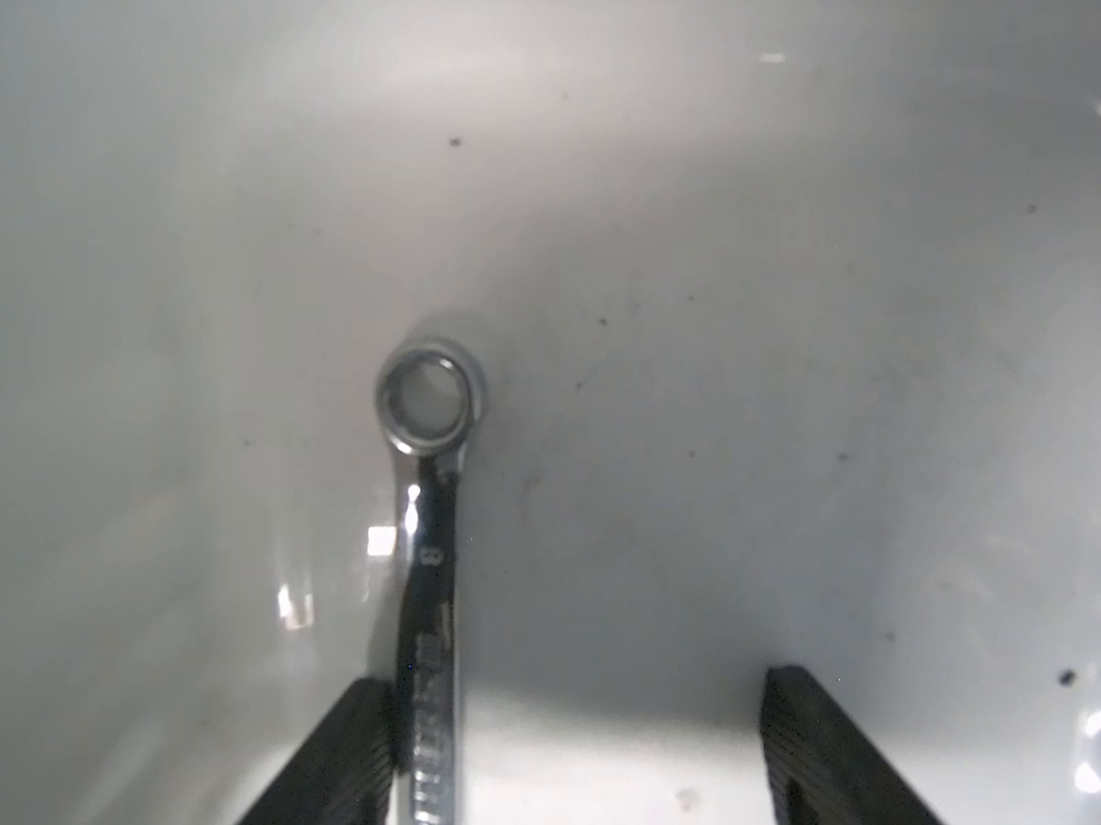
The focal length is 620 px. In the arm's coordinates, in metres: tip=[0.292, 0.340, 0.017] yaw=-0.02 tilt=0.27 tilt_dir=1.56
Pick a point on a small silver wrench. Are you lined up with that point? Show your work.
Small silver wrench: pixel (427, 584)
Where the gripper would land: (566, 687)
Offset right in the image ≈ -0.020 m
Offset up in the image ≈ 0.018 m
Image right, in the arm's axes = (cos(yaw), sin(yaw)) = (cos(-0.02), sin(-0.02)) = (1.000, -0.020)
Image up, in the arm's axes = (-sin(yaw), cos(yaw)) = (0.020, 1.000)
Move = offset right × image right + offset up × image up = -0.020 × (1.000, -0.020) + 0.018 × (0.020, 1.000) = (-0.020, 0.018) m
New position = tip + move = (0.292, 0.340) + (-0.020, 0.018) = (0.272, 0.358) m
Length of the move = √((-0.020)² + 0.018²) = 0.027 m
Lined up (within 0.02 m)? 0.027 ≥ 0.02, so no
